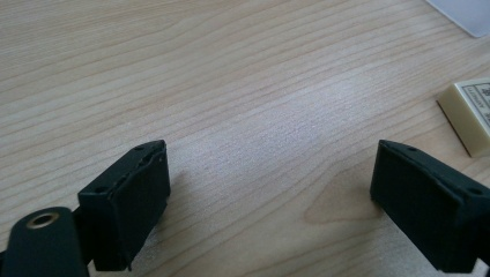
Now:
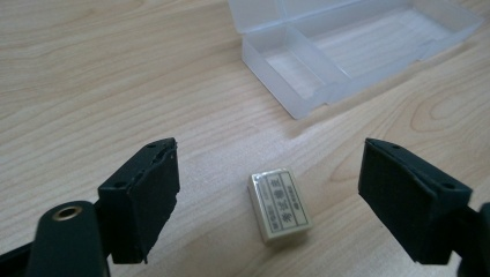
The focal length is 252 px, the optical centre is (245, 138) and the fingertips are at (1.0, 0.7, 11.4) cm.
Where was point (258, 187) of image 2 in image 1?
[467, 95]
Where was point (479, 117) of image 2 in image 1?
out of view
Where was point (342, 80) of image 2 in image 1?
out of view
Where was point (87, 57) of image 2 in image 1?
out of view
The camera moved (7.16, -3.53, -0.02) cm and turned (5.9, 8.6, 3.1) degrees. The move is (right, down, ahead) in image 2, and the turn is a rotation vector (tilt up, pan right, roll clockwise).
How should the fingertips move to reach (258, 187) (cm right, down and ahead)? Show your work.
Match in image 1: (467, 95)
Lens distortion: small
With the camera's turn undone = (467, 95) rotated by (-5.9, -8.6, -3.1) degrees = (403, 115)
Shift in x = 403 - 258 = 145 px
Pixels from centre = 403 - 245 = 158 px
Depth = (focal length · move right - pixels from centre · move ahead) / shift = (252 · 7.16 - 158 · (-0.02)) / 145 = (1804.32 - (-3.16)) / 145 = 1807.48 / 145 = 12.5 cm
Right of the camera = (x - centre x) · depth / focal length = (258 - 245) · 12.5 / 252 = 0.6 cm
Down from the camera = (y - centre y) · depth / focal length = (187 - 138) · 12.5 / 252 = 2.4 cm
Offset = (right, down, depth) - fingertips = (0.6, 2.4, 12.5) - (1.0, 0.7, 11.4) = (-0.4, 1.7, 1.1) cm
Between the fingers? no
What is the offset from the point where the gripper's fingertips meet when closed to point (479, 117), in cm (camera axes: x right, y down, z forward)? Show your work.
Match in image 1: out of view, so can't triangulate
Estimated depth ≈ 18.0 cm
Right of the camera ≈ 16.9 cm
Down from the camera ≈ -1.6 cm
Offset = (right, down, depth) - fingertips = (16.9, -1.6, 18.0) - (1.0, 0.7, 11.4) = (15.9, -2.3, 6.6) cm
Between the fingers? no
